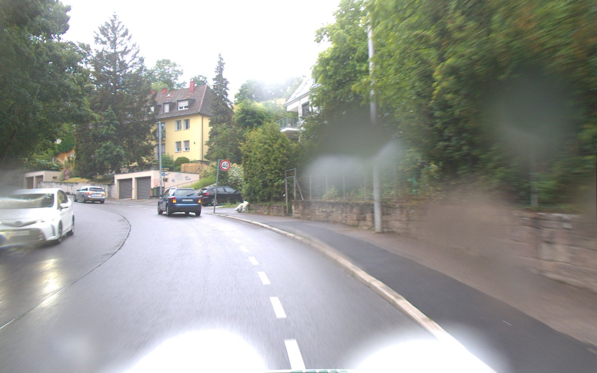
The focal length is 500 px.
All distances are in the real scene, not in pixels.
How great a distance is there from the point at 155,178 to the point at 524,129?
49.0m

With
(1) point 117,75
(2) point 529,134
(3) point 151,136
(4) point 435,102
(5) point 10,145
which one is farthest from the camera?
(3) point 151,136

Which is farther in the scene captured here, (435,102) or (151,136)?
(151,136)

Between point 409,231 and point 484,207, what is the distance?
3.54 m

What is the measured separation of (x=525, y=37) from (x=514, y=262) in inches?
141

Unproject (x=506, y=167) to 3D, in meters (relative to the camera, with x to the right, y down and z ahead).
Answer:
(3.34, -0.25, 8.26)

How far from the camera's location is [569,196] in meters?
7.14

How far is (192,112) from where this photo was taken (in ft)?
222

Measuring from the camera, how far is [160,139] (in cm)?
6990

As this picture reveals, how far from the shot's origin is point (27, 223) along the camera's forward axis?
14.0 m

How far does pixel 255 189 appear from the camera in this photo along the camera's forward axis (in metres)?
28.2

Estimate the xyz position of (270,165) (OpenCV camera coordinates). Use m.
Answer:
(-1.67, -0.86, 25.64)

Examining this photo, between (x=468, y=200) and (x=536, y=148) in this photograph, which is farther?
(x=468, y=200)

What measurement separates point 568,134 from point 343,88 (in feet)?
59.7

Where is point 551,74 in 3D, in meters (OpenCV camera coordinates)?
(3.26, -1.36, 6.60)

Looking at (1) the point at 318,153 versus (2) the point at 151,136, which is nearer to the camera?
(1) the point at 318,153

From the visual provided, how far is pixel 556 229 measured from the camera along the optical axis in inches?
283

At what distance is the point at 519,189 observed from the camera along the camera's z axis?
854 centimetres

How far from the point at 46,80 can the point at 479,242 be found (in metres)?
16.5

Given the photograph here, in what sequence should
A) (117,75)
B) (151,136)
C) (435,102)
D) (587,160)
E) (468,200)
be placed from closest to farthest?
(587,160) < (435,102) < (468,200) < (117,75) < (151,136)

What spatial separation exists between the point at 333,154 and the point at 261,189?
183 inches

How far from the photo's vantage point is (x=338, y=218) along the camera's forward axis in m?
18.0

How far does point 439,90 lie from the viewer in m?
9.15
